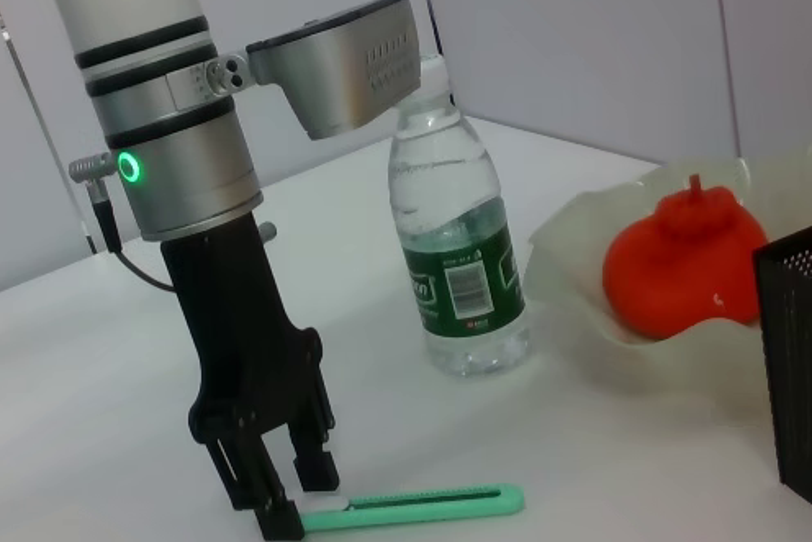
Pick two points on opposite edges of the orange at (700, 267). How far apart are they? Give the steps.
Physical span ≈ 8.7 cm
Opposite edges: (627, 328), (757, 221)
Span in the image = √((757 − 627)² + (328 − 221)²) = 168 px
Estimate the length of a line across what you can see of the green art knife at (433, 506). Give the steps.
Physical span ≈ 10.5 cm
Opposite edges: (302, 520), (523, 497)
Span in the image = √((523 − 302)² + (520 − 497)²) = 222 px
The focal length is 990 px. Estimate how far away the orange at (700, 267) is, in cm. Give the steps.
Distance from the camera = focal length × physical span / span in the image = 990 × 8.7 / 168 = 51.3 cm
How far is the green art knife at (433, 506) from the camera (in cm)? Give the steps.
Distance from the camera = focal length × physical span / span in the image = 990 × 10.5 / 222 = 46.8 cm
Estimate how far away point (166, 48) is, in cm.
38.8
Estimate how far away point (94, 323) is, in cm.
80.0
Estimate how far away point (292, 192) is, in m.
0.966
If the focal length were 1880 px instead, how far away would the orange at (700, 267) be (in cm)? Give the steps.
Distance from the camera = focal length × physical span / span in the image = 1880 × 8.7 / 168 = 97.4 cm
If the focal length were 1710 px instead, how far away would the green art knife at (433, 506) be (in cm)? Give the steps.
Distance from the camera = focal length × physical span / span in the image = 1710 × 10.5 / 222 = 80.9 cm
